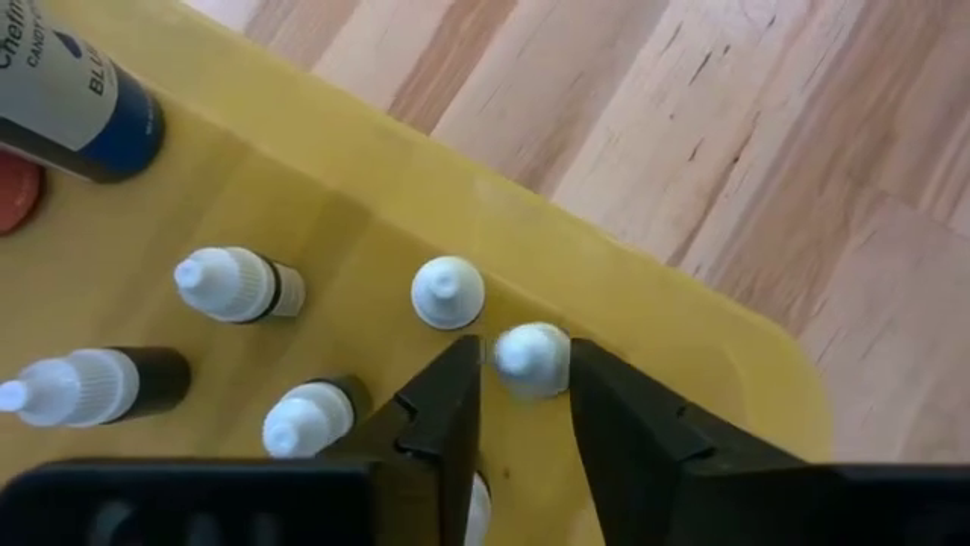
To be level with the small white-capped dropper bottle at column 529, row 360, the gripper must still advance 0.009 metres.
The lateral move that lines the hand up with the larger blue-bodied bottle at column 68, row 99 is 0.110 metres to the left.
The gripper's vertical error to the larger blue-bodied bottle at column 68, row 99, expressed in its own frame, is 0.056 metres up.
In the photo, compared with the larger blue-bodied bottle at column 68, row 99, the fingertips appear lower.
